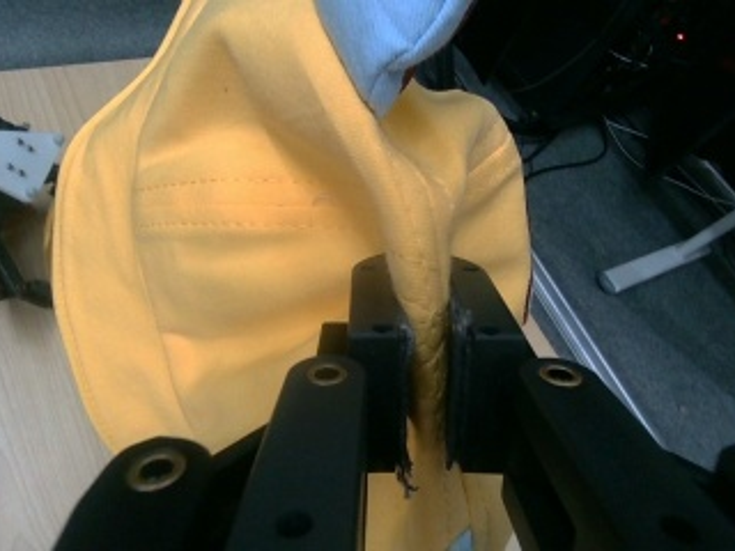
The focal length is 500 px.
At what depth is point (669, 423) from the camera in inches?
50.13

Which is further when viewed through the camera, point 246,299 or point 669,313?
point 669,313

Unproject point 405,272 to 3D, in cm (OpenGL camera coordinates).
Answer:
(0.7, 0.1, -9.0)

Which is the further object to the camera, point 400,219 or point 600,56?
point 600,56

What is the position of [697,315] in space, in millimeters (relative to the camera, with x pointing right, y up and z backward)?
(984, -120, -1487)

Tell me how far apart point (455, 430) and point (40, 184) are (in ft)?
1.13

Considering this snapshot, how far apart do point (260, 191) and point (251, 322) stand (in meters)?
0.04

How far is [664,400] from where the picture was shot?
1303 millimetres

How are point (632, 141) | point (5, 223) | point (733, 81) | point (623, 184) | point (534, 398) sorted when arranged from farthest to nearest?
point (632, 141)
point (623, 184)
point (733, 81)
point (5, 223)
point (534, 398)

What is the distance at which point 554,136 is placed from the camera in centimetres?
172.4

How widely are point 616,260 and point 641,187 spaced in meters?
0.39

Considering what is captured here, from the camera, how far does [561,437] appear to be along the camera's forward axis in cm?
5.9

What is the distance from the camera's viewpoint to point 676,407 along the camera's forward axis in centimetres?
130.2

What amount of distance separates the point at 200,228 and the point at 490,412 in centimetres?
10.1

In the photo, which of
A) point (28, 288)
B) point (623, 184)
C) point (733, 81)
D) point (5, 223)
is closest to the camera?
point (28, 288)

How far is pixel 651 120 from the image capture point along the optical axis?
1.92 m

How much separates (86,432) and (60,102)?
13.17 inches

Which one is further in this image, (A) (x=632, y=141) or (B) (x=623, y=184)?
(A) (x=632, y=141)

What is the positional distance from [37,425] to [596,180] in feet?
5.60

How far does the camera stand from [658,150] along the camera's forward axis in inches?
59.77

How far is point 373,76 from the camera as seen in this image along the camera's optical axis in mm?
87

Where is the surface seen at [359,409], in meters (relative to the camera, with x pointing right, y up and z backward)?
(-0.001, -0.017, -0.063)

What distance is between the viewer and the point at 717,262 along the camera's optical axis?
163.6cm
